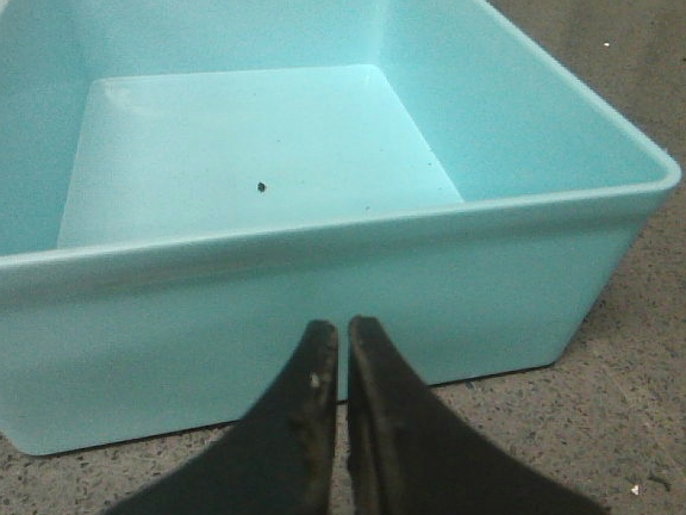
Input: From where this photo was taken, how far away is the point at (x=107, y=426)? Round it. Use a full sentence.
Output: The range from the camera to the point at (x=107, y=426) is 21 centimetres.
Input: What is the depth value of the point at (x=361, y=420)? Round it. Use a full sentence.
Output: The distance between the lens and the point at (x=361, y=420) is 9 centimetres.
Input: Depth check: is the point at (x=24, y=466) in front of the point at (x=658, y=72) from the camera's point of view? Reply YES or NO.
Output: YES.
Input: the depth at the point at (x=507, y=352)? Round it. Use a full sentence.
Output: In this image, the depth of the point at (x=507, y=352) is roughly 23 centimetres.
